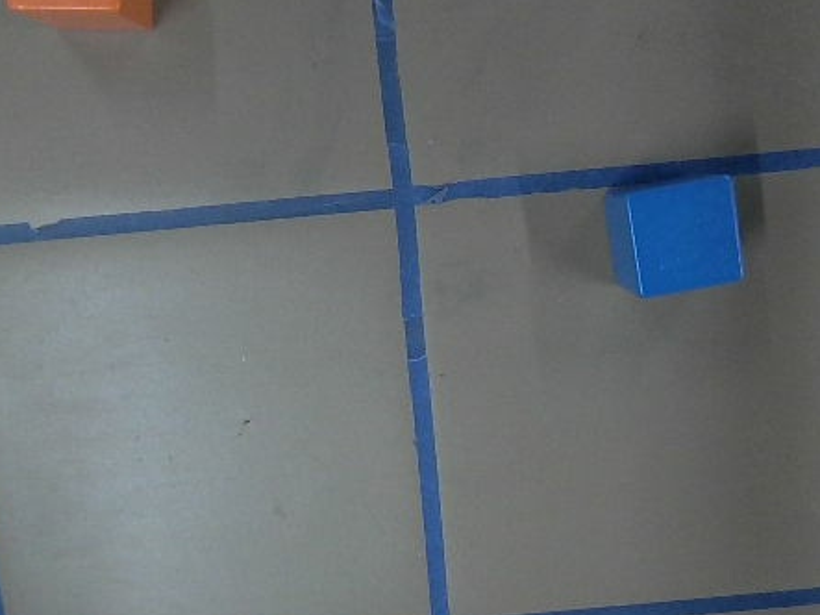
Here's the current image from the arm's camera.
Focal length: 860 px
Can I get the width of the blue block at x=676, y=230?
58 millimetres
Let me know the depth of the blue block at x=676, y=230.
392 millimetres
